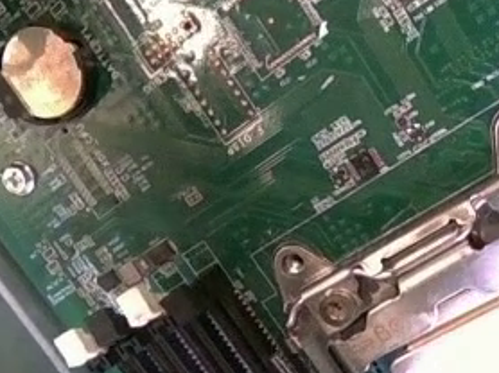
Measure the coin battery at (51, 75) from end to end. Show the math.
Actual size ≈ 2.1 cm
Edge pixels: (20, 29), (77, 114)
Size in pixels = √((77 - 20)² + (114 - 29)²) = 102 px
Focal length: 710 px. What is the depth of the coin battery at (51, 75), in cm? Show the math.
Depth = focal length · actual size / size in pixels = 710 · 2.1 / 102 = 14.6 cm
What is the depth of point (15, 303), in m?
0.174
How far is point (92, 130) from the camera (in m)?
0.161
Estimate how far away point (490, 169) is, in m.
0.144
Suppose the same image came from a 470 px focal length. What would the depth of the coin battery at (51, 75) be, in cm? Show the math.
Depth = focal length · actual size / size in pixels = 470 · 2.1 / 102 = 9.7 cm
